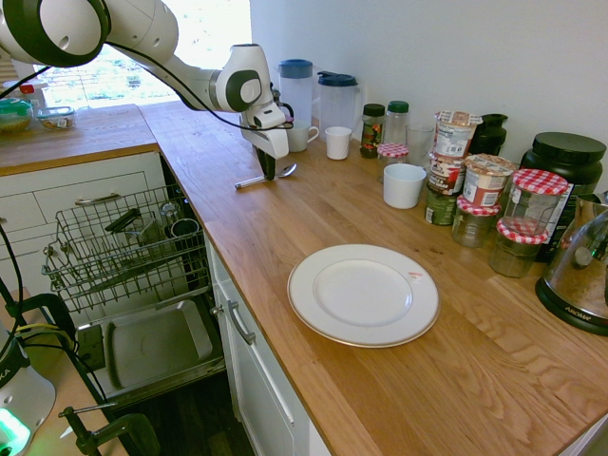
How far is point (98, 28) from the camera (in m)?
0.46
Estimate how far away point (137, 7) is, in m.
0.55
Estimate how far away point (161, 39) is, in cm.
59.6
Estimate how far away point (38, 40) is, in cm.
42.4
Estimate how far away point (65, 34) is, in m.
0.43
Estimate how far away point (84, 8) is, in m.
0.44
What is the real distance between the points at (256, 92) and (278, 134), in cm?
11.0
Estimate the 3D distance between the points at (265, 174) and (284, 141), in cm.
16.9
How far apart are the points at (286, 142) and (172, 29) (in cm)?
36.2
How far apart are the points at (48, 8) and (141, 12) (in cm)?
16.2
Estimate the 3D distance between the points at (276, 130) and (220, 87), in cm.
16.5
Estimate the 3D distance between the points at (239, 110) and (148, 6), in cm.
28.2
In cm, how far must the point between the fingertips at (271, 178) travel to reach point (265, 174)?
1.9
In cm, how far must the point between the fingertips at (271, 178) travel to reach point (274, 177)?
2.2
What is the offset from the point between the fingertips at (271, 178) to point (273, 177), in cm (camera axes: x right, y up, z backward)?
0.7, 0.0, 2.1
